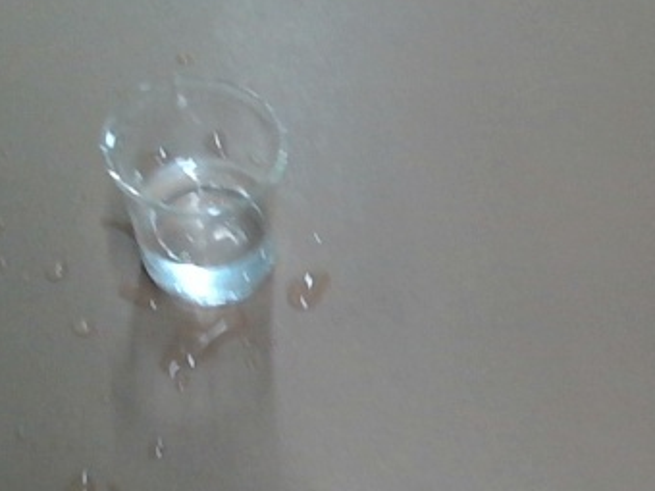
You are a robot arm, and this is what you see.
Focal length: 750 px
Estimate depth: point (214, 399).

approx. 24.0 cm

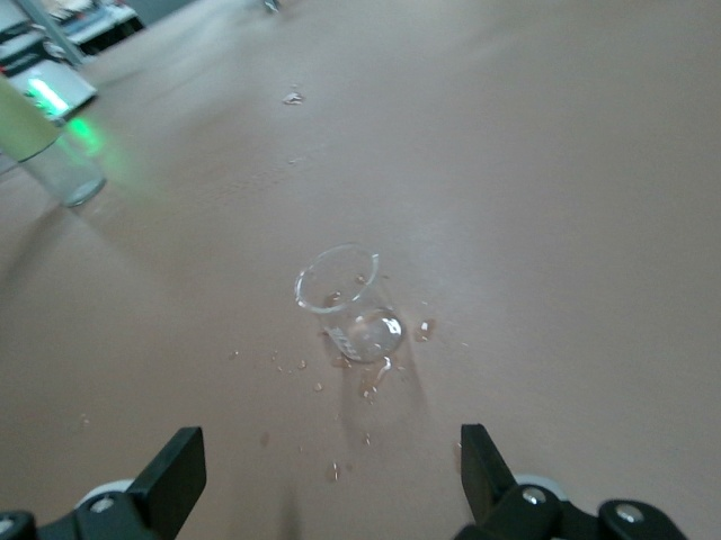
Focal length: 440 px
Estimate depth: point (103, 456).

approx. 30.0 cm

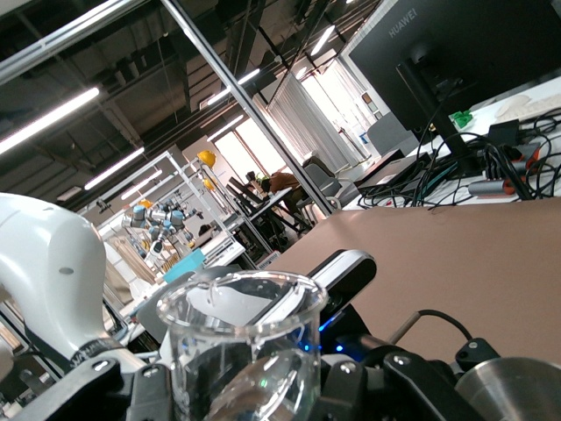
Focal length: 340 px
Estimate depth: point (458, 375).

approx. 16.2 cm

